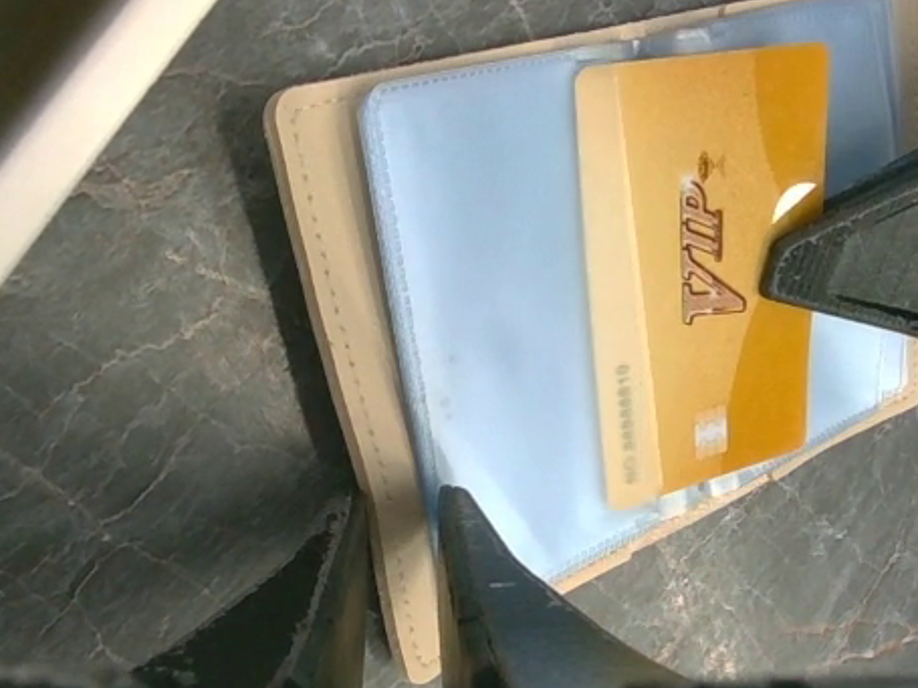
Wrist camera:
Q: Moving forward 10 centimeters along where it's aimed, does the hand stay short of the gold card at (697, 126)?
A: Nope.
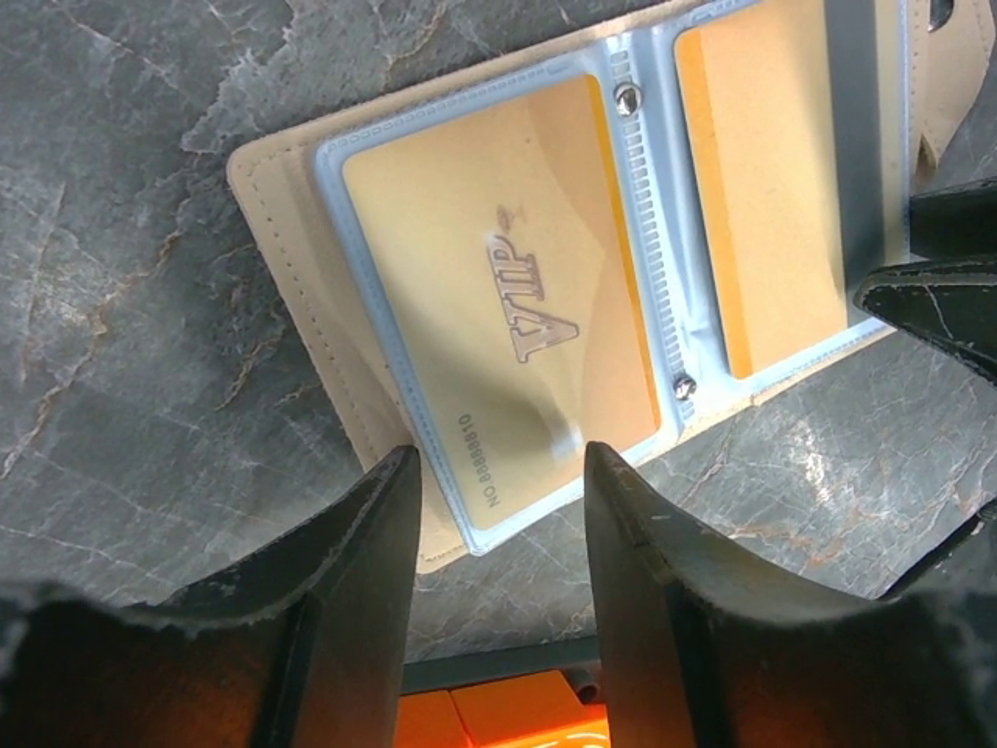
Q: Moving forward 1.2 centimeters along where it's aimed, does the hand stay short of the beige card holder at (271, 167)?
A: Yep.
